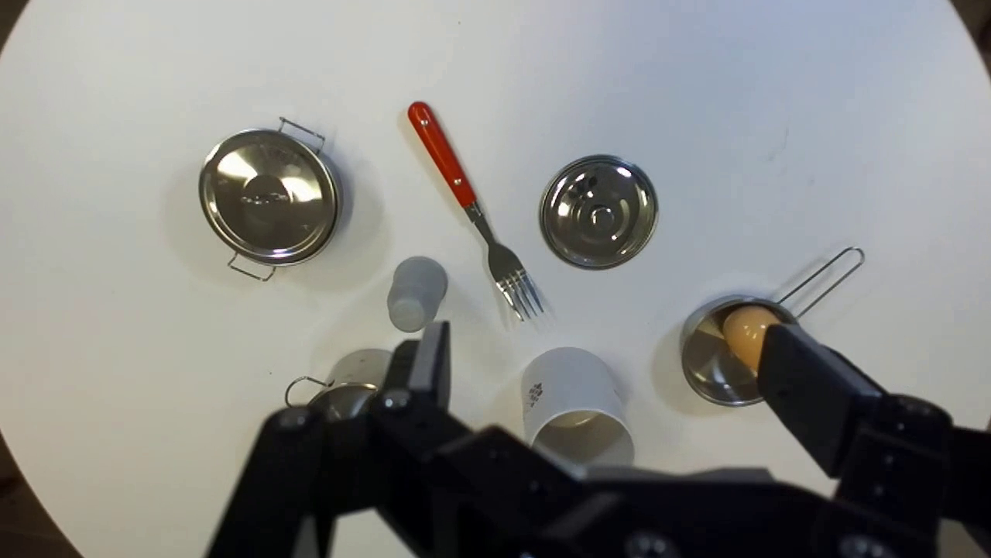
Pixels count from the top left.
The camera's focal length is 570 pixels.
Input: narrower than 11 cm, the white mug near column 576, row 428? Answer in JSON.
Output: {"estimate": true}
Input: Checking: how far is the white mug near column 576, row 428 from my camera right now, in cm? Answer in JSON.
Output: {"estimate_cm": 46.6}
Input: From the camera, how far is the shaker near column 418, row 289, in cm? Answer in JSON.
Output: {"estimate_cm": 40.7}
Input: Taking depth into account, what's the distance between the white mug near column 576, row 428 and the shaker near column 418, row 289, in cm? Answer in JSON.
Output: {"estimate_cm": 17.8}
